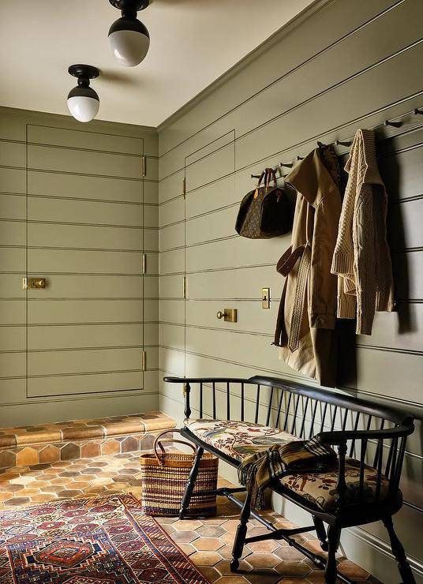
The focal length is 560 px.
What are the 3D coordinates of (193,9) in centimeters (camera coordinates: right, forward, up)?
(-9, 285, 144)

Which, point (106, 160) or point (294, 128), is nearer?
point (294, 128)

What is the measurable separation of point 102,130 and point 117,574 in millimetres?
3547

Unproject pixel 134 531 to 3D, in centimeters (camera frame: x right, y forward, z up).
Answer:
(-39, 287, -122)

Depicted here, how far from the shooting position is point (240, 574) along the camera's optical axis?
2441mm

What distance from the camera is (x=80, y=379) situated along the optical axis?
15.3 ft

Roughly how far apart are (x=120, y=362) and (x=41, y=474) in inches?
48.5

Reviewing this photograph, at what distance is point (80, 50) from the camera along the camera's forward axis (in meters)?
3.33

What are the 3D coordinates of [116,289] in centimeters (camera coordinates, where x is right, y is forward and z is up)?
(-82, 484, 2)

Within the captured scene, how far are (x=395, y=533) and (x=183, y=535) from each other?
106 centimetres

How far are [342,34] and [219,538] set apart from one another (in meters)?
2.50

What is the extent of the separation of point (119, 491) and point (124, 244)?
2.16 meters

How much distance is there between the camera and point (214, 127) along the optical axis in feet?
12.8

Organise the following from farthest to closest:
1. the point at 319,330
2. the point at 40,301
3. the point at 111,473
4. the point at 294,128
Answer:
the point at 40,301
the point at 111,473
the point at 294,128
the point at 319,330

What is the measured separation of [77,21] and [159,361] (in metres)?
2.85

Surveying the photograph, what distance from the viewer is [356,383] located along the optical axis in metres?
2.54

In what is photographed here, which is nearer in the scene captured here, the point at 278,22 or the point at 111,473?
the point at 278,22

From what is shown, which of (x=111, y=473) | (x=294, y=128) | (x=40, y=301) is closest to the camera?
(x=294, y=128)

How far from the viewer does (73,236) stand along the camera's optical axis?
15.4ft

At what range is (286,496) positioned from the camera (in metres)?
2.19

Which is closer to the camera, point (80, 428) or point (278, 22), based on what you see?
point (278, 22)

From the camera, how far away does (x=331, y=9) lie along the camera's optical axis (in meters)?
2.70

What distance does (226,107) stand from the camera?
3734 millimetres
